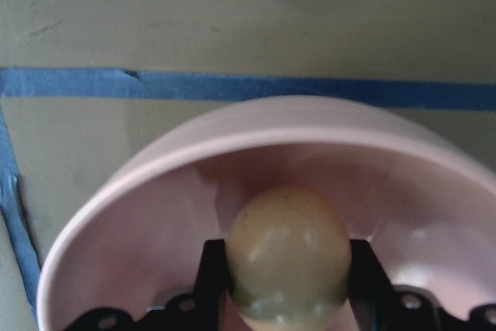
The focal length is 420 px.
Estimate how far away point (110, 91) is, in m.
0.14
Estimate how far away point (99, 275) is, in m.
0.12
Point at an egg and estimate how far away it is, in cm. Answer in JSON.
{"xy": [288, 242], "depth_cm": 12.5}
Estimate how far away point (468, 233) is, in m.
0.12
